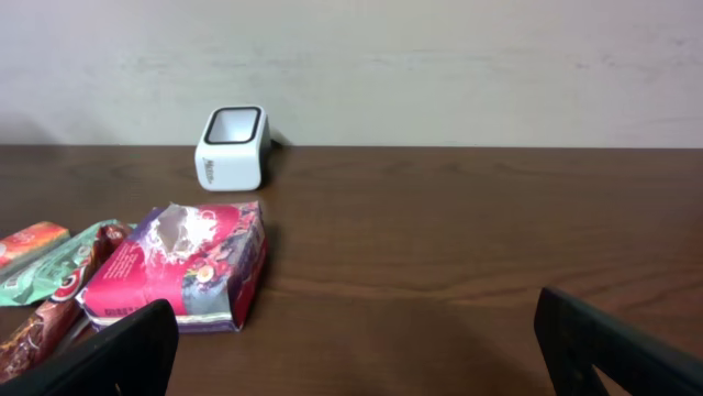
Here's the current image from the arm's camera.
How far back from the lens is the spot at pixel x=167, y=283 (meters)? roughly 0.268 m
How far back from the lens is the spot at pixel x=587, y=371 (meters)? roughly 0.080 m
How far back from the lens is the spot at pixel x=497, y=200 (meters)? roughly 0.449 m
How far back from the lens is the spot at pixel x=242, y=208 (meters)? roughly 0.352 m
